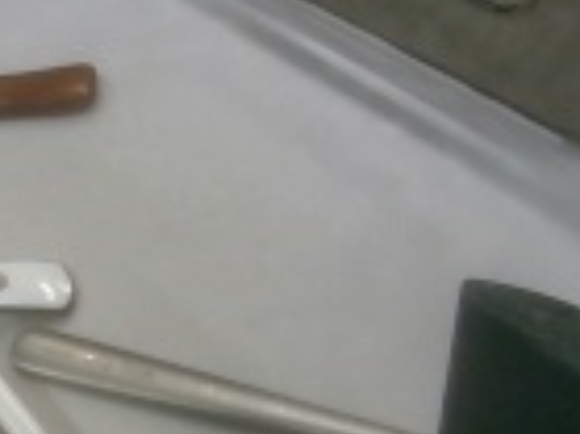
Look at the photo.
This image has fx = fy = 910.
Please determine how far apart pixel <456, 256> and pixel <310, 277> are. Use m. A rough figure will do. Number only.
0.04
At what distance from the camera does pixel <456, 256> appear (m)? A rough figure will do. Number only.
0.25
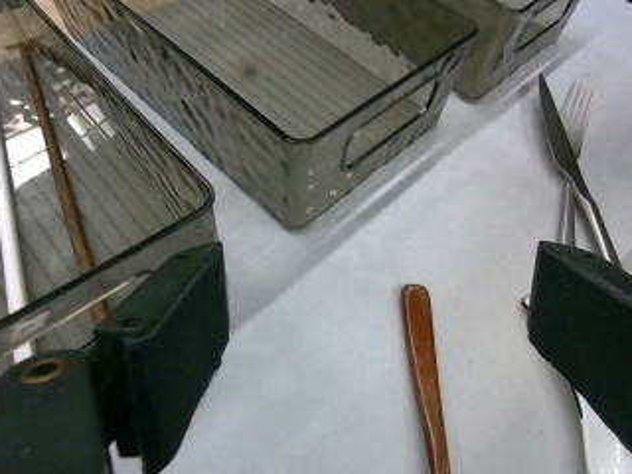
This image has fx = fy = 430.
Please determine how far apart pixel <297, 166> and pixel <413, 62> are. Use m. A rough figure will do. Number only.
0.15
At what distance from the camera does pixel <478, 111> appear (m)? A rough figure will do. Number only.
0.32
